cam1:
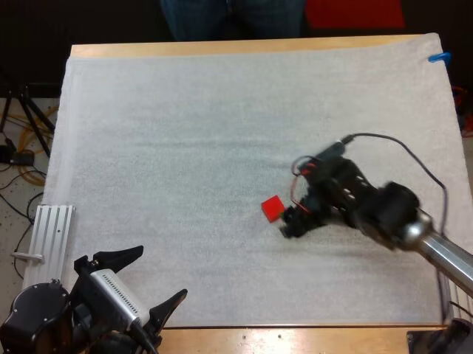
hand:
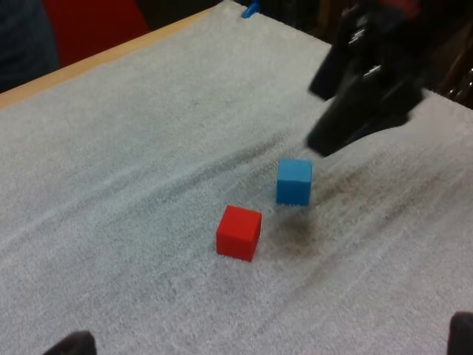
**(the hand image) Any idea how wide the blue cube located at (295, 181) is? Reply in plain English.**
The physical width of the blue cube located at (295, 181) comes out to 1.6 inches.

